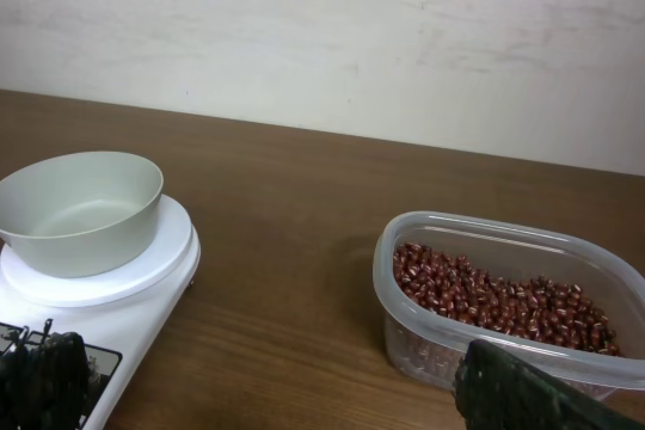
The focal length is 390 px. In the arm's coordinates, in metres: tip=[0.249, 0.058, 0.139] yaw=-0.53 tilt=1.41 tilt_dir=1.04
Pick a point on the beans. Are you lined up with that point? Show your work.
Beans: pixel (497, 298)
Going straight down, the gripper lands: below the picture
Offset right in the picture ≈ 0.148 m
Offset up in the picture ≈ 0.124 m
Picture right, in the arm's axes = (cos(yaw), sin(yaw)) = (cos(-0.53), sin(-0.53)) = (0.863, -0.506)
Picture up, in the arm's axes = (-sin(yaw), cos(yaw)) = (0.506, 0.863)
Move = offset right · picture right + offset up · picture up = 0.148 · (0.863, -0.506) + 0.124 · (0.506, 0.863) = (0.190, 0.032) m
Target = tip + move = (0.249, 0.058) + (0.190, 0.032) = (0.439, 0.090) m
Length of the move = √(0.190² + 0.032²) = 0.193 m
Lined up (within 0.02 m)? 0.193 ≥ 0.02, so no
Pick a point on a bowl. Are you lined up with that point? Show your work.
Bowl: pixel (79, 215)
Going straight down, the gripper lands: below the picture
Offset right in the picture ≈ -0.169 m
Offset up in the picture ≈ 0.213 m
Picture right, in the arm's axes = (cos(yaw), sin(yaw)) = (cos(-0.53), sin(-0.53)) = (0.863, -0.506)
Picture up, in the arm's axes = (-sin(yaw), cos(yaw)) = (0.506, 0.863)
Move = offset right · picture right + offset up · picture up = -0.169 · (0.863, -0.506) + 0.213 · (0.506, 0.863) = (-0.038, 0.269) m
Target = tip + move = (0.249, 0.058) + (-0.038, 0.269) = (0.211, 0.327) m
Length of the move = √((-0.038)² + 0.269²) = 0.272 m
Lined up (within 0.02 m)? 0.272 ≥ 0.02, so no
